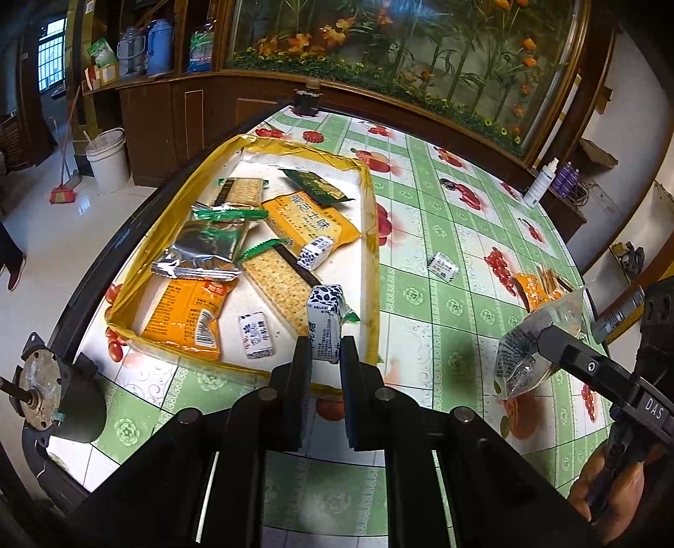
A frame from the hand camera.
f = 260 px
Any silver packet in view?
Yes
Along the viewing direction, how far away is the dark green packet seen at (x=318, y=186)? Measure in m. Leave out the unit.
0.286
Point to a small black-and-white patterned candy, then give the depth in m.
(x=324, y=325), 0.112m
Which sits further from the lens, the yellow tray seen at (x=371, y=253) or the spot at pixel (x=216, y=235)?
yellow tray seen at (x=371, y=253)
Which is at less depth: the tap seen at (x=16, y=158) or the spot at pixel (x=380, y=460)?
No tap in this image
